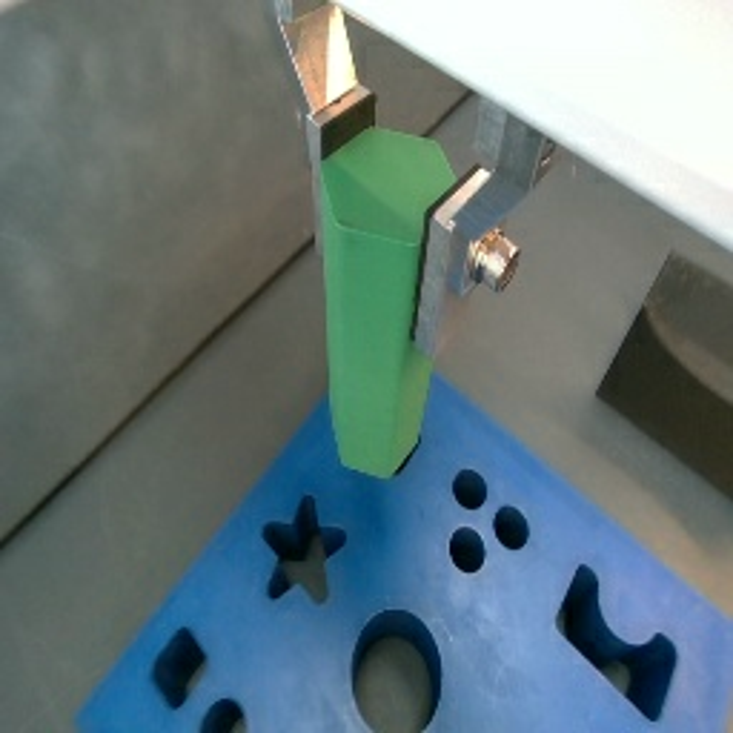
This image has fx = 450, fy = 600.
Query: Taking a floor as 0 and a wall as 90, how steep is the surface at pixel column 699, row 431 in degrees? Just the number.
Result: 90
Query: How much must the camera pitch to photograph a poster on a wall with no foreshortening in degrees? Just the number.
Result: 54
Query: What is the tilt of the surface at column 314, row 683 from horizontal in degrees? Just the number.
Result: 0
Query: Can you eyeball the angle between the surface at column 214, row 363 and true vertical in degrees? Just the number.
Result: 90
